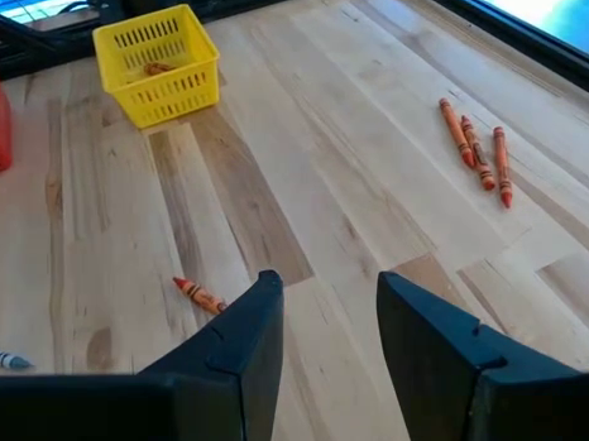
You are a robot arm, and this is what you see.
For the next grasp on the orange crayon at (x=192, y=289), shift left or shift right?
Pretty sure it's left.

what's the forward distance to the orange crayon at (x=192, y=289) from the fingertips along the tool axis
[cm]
That'd be 15.7 cm.

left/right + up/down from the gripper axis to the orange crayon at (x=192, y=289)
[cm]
Shift 8.5 cm left and 9.3 cm down.

